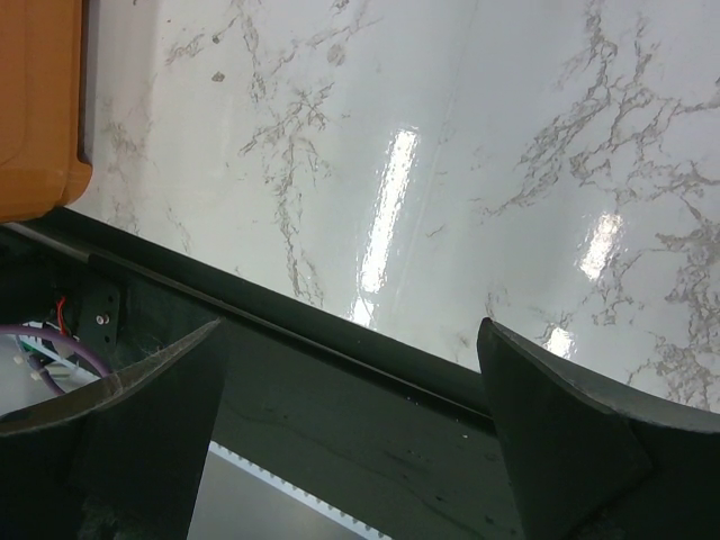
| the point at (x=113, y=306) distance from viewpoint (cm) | 38.1 |
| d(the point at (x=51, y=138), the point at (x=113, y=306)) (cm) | 14.2 |
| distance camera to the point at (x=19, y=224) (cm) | 42.6 |
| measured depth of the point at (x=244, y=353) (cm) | 34.9 |
